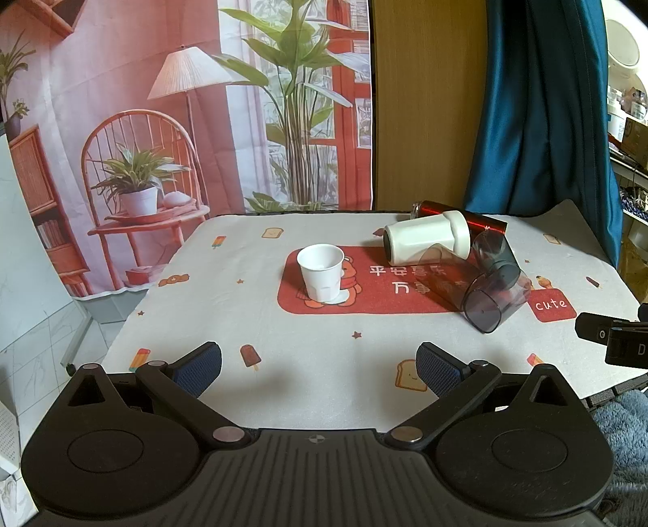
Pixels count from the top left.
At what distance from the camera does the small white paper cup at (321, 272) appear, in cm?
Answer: The small white paper cup at (321, 272) sits about 39.7 cm away.
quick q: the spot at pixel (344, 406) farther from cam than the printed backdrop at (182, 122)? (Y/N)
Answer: N
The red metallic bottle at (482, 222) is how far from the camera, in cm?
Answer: The depth is 50.1 cm.
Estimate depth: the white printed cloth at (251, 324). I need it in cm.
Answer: Approximately 40.8 cm.
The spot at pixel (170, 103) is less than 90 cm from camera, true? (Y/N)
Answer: Y
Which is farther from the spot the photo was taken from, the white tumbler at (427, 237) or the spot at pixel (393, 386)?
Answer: Farther: the white tumbler at (427, 237)
